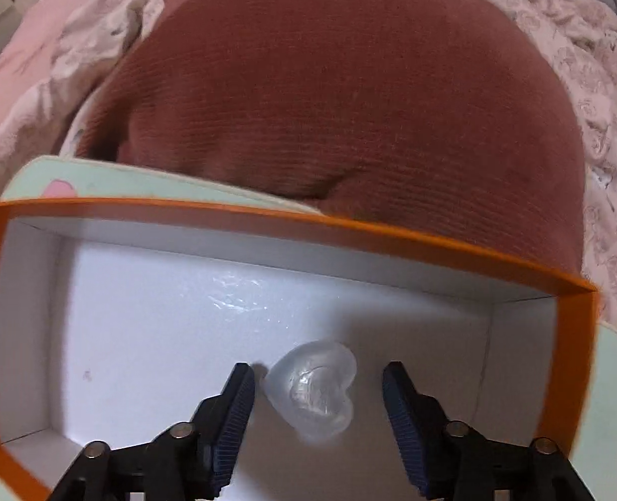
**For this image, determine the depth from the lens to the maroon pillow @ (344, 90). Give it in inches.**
4.0 in

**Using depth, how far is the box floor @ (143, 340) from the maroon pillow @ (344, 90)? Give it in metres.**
0.138 m

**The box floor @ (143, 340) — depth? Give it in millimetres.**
128 mm

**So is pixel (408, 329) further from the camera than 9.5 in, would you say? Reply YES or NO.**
NO

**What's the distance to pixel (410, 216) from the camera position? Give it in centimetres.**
11.8 cm

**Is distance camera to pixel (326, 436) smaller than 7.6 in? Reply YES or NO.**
YES

